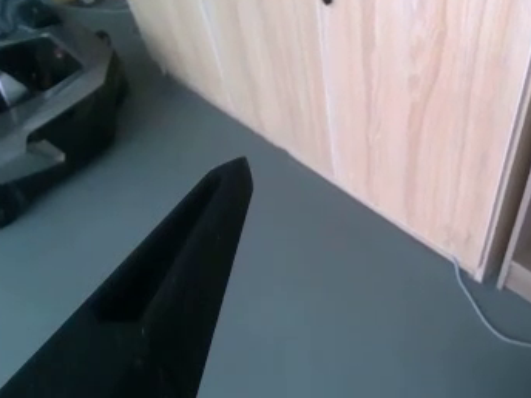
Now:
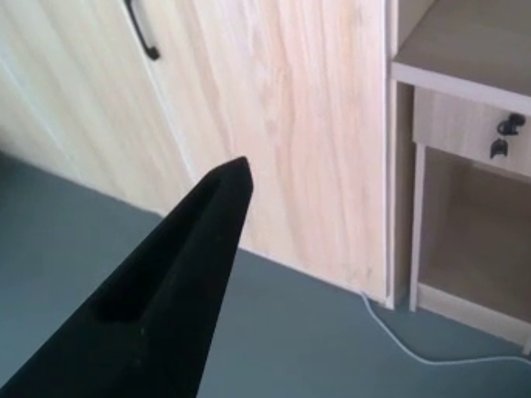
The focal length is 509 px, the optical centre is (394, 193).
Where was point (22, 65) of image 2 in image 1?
out of view
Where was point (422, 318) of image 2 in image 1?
[506, 297]
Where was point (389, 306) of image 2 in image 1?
[478, 278]
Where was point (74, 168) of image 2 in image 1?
[228, 97]
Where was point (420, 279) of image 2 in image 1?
[514, 258]
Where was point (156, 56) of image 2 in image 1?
[329, 1]
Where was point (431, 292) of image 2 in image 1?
[522, 272]
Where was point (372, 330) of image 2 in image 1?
[457, 298]
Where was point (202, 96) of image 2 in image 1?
[359, 44]
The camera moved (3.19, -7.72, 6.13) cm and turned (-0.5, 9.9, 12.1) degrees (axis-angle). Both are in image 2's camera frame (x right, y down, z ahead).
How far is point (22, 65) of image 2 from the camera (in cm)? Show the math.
Match in image 1: out of view, so can't triangulate
Depth ≈ 87.0 cm
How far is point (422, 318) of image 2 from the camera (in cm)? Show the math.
Match in image 1: (506, 297)
Lens distortion: small
Without the rotation = (506, 297) rotated by (0.5, -9.9, -12.1) degrees = (435, 274)
Disparity in y = 274 - 318 = -44 px
Pixels from centre = 274 - 193 = 81 px
Depth = (focal length * move down - pixels from centre * move ahead) / disparity = (509 * (-7.72) - 81 * 6.13) / (-44) = (-3929.48 - 496.53) / (-44) = -4426.01 / (-44) = 100.6 cm
